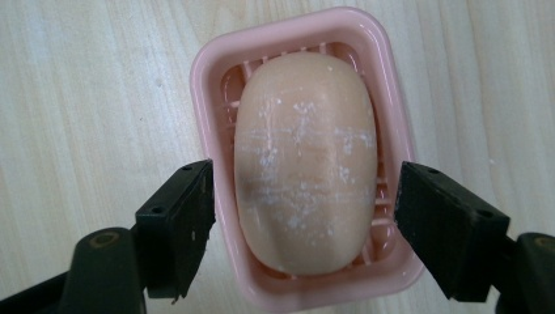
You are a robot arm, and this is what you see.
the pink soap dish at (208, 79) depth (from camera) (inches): 4.6
